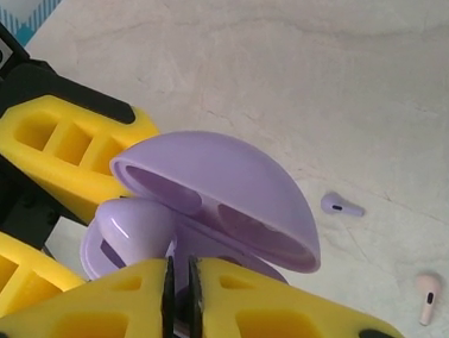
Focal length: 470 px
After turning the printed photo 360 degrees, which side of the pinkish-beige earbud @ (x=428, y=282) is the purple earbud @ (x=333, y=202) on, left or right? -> left
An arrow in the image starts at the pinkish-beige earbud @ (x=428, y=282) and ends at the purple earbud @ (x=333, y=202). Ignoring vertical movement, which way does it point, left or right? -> left
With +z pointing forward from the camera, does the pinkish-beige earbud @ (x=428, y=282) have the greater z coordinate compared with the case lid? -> yes
